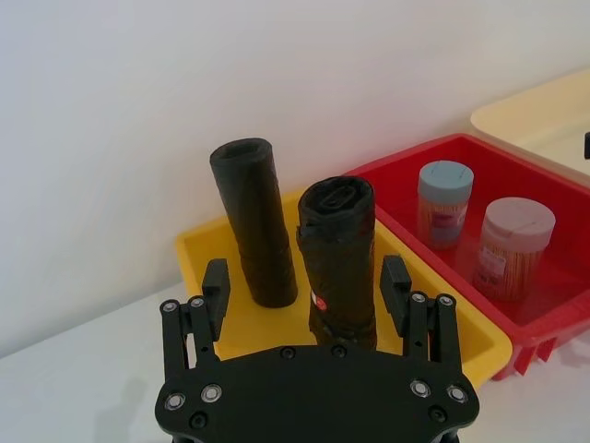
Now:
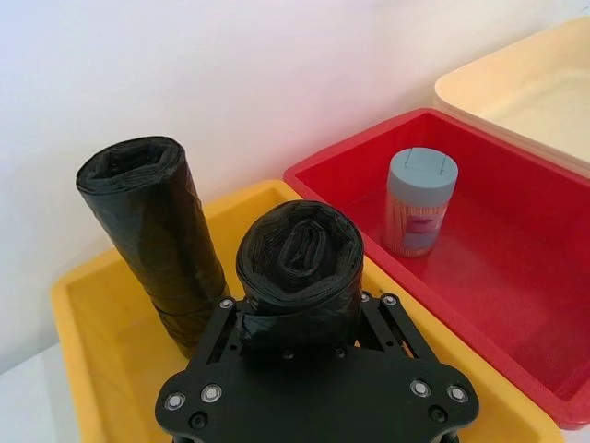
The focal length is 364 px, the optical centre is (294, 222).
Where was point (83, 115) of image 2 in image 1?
[207, 127]
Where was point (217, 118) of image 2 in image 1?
[291, 134]
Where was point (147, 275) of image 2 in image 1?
[241, 225]
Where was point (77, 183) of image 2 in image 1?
[210, 160]
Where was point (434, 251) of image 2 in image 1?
[458, 246]
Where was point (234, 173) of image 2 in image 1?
[301, 176]
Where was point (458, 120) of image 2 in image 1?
[487, 143]
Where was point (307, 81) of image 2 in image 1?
[360, 110]
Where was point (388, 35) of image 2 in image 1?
[429, 75]
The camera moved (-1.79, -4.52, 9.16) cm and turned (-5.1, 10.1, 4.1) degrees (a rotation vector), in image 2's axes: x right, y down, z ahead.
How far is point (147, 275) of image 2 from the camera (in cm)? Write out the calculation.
In image 1: (241, 225)
Lens distortion: small
Without the rotation = (241, 225) rotated by (5.1, -10.1, -4.1) degrees = (172, 198)
Disparity in y = 198 − 275 = -77 px
Pixels from centre = 198 − 222 = -24 px
Depth = (focal length × move down − pixels from centre × move ahead) / disparity = (364 × (-4.52) − (-24) × 9.16) / (-77) = (-1645.28 − (-219.84)) / (-77) = -1425.44 / (-77) = 18.5 cm
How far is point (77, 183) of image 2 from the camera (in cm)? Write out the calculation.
In image 1: (210, 160)
Lens distortion: small
Without the rotation = (210, 160) rotated by (5.1, -10.1, -4.1) degrees = (130, 130)
Disparity in x = 130 − 77 = 53 px
Pixels from centre = 130 − 294 = -164 px
Depth = (focal length × move right − pixels from centre × move ahead) / disparity = (364 × (-1.79) − (-164) × 9.16) / 53 = (-651.56 − (-1502.24)) / 53 = 850.68 / 53 = 16.1 cm
